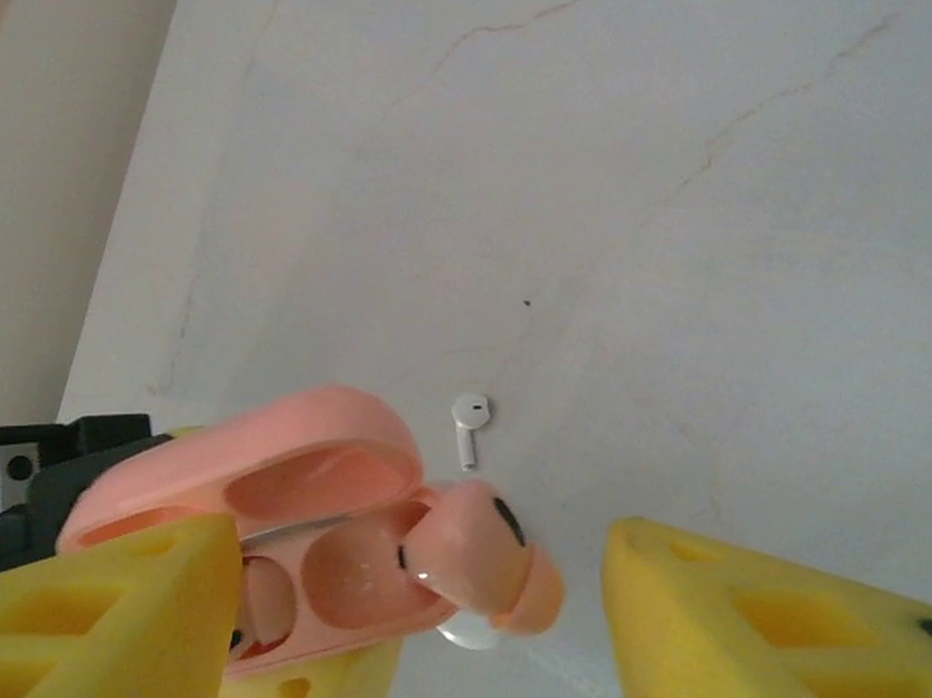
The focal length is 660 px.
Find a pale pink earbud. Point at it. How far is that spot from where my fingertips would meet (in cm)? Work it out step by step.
Where the fingertips would meet: pixel (422, 546), depth ≈ 9.4 cm
Pale pink earbud: pixel (470, 553), depth ≈ 9.0 cm
Ahead = object depth − fingertip depth = 9.0 − 9.4 = -0.4 cm
Right of the fingertips ≈ 0.7 cm
Down from the fingertips ≈ 0.0 cm
Distance = √(ahead² + right² + down²) = √((-0.4)² + 0.7² + 0.0²) = 0.8 cm
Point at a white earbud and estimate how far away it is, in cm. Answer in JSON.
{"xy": [470, 408], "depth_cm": 28.4}
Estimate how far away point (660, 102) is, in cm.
25.8
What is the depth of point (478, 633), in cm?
25.1
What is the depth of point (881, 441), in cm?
18.9
